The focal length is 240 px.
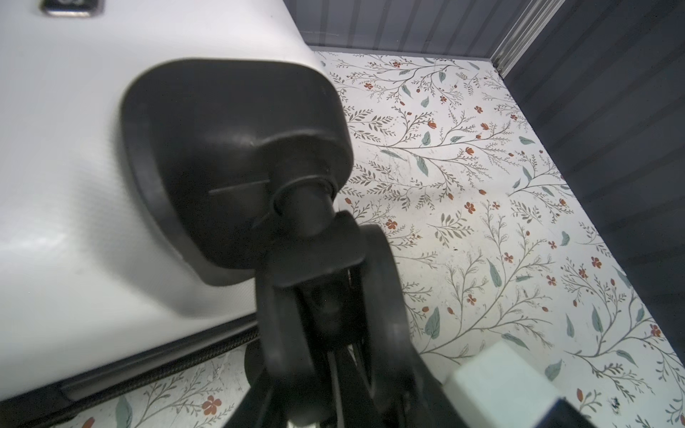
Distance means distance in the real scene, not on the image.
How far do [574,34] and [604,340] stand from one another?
48.8cm

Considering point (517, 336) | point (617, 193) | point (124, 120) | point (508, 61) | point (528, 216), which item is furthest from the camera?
point (508, 61)

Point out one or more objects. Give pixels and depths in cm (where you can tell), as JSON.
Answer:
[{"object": "corner housing", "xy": [229, 148], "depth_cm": 6.8}, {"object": "black caster wheel", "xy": [385, 296]}]

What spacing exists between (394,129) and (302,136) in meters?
0.35

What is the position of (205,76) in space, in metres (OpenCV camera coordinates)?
(-0.041, -0.038, 0.071)

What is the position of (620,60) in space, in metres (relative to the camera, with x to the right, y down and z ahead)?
(0.444, -0.231, 0.384)

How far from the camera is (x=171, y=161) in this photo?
0.212 feet

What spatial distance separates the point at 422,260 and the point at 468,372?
0.24 metres

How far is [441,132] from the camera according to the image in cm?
40.7

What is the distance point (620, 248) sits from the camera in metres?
0.40

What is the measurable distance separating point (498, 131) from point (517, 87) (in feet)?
0.71

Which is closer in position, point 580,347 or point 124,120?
point 124,120

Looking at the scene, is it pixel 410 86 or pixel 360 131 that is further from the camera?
pixel 410 86

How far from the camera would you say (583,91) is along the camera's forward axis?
0.43 m

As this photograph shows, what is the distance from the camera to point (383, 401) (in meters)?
0.07

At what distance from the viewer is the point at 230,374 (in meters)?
0.22

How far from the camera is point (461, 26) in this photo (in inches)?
19.39

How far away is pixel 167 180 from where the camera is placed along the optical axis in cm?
6.5
